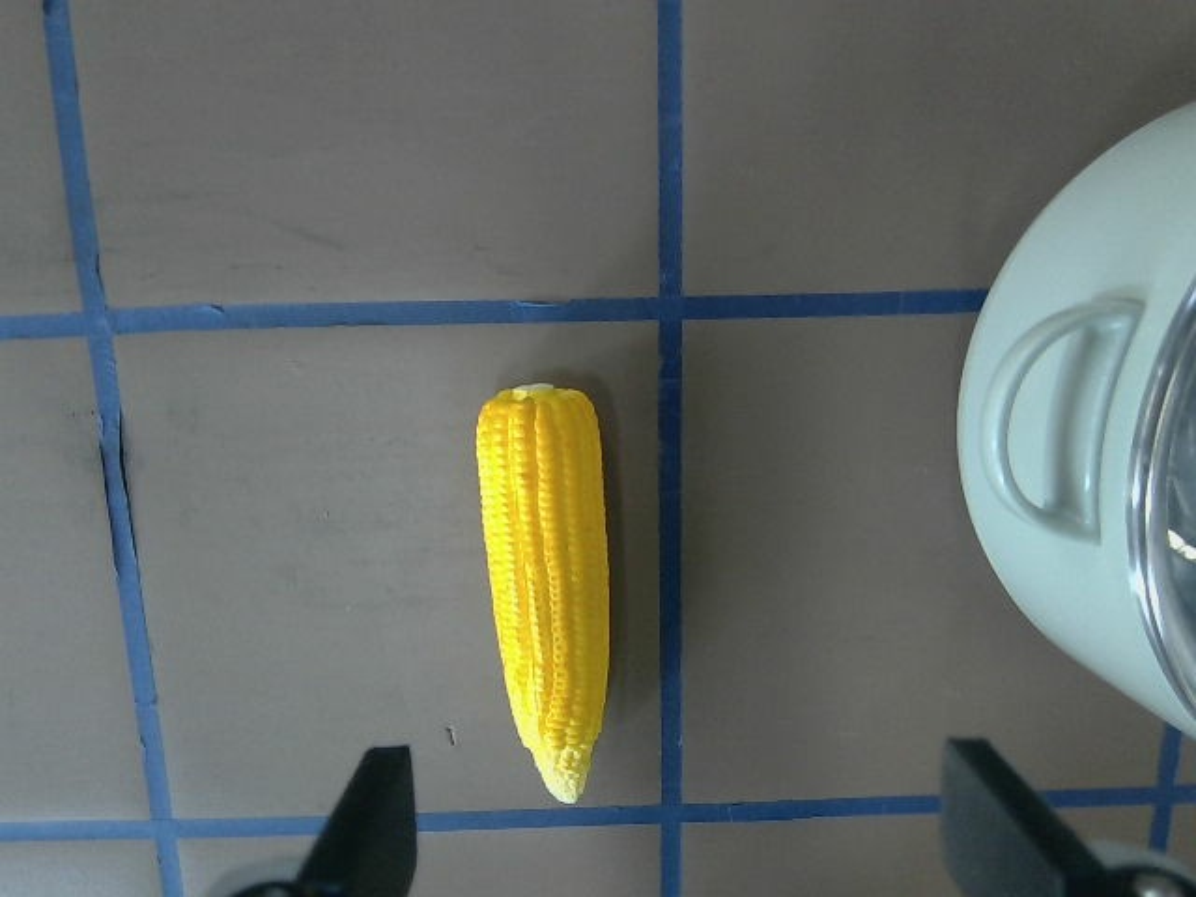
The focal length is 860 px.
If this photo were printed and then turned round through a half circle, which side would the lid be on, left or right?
left
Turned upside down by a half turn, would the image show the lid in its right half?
no
